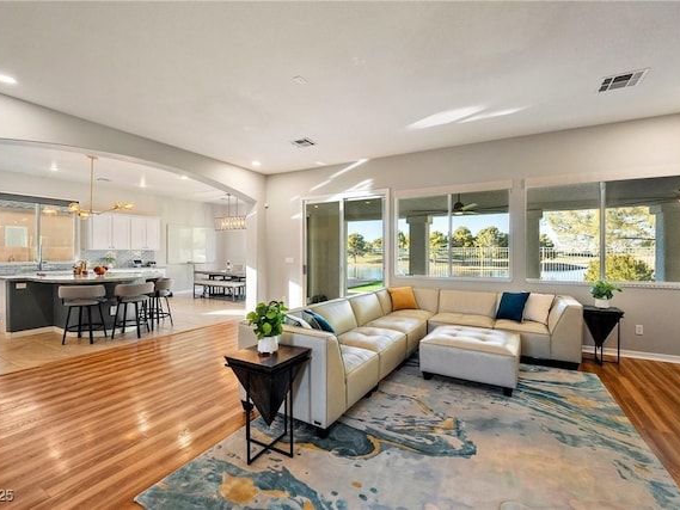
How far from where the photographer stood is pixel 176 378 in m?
3.58

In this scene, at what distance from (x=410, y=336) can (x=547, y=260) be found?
2.42 meters

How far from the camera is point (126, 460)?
215 cm

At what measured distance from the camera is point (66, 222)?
7769 millimetres

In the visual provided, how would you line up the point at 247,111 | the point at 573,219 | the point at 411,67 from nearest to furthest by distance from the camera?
the point at 411,67 → the point at 247,111 → the point at 573,219

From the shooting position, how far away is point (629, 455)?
90.3 inches

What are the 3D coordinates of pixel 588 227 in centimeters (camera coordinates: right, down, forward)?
(338, -37, 466)

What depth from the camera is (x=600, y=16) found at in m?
2.41

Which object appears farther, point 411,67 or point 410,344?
point 410,344

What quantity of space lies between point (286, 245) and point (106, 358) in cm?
362

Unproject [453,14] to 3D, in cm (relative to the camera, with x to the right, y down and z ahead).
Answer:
(78, -167, 234)

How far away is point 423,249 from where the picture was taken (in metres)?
5.64

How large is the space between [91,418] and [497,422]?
3.31 meters

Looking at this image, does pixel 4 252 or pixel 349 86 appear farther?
pixel 4 252

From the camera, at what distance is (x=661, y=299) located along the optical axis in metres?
4.28

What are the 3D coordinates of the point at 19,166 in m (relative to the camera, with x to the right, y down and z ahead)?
(-6.33, -1.75, 6.34)

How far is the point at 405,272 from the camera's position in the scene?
5.75m

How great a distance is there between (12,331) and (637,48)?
8.35 m

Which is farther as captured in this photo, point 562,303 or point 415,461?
point 562,303

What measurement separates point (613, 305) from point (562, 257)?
2.72ft

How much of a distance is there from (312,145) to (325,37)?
2.58m

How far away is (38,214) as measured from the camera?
286 inches

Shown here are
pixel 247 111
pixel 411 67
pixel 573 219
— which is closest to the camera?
pixel 411 67
